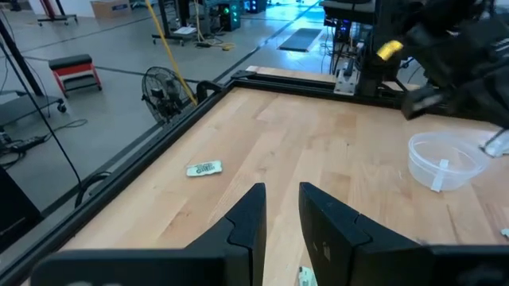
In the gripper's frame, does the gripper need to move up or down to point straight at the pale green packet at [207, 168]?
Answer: down
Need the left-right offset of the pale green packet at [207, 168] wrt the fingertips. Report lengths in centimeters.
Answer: 9.8 cm left
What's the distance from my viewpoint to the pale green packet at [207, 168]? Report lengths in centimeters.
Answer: 45.8 cm
